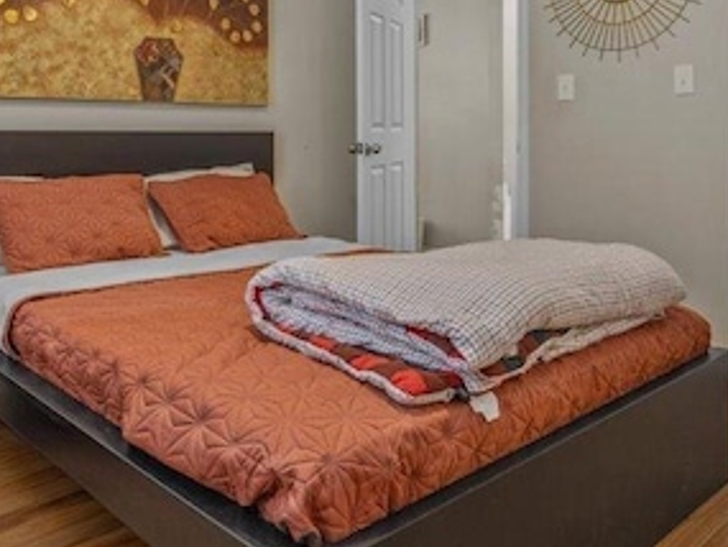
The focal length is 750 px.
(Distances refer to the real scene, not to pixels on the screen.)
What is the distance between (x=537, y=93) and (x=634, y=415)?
2.19m

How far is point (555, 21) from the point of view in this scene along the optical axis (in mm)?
3491

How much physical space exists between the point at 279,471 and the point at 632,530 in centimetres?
98

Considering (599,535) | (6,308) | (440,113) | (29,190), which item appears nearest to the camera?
(599,535)

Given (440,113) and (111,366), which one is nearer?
(111,366)

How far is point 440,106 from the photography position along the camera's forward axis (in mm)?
5116

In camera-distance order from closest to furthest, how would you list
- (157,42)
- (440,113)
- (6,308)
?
(6,308), (157,42), (440,113)

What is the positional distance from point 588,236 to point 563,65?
79 cm

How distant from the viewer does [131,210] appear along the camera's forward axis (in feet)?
9.06

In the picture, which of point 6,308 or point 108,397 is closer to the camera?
point 108,397

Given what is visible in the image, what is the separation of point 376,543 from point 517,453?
41 cm

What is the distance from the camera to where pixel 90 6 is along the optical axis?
281 cm

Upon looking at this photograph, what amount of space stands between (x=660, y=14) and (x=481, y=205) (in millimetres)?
2410

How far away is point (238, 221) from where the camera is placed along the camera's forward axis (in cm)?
303

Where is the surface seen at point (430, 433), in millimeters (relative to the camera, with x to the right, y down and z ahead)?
(101, 250, 1326)

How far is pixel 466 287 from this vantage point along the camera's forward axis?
1.53m

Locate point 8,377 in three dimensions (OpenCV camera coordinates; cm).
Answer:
(-91, 26, 192)

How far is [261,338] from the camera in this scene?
1.70 meters

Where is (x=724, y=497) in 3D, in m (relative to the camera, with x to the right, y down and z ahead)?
(0.92, 0.55, 2.21)

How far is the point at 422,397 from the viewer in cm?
138

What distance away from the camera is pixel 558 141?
3.60 metres

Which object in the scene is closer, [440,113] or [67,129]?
[67,129]

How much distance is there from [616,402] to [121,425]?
107 centimetres
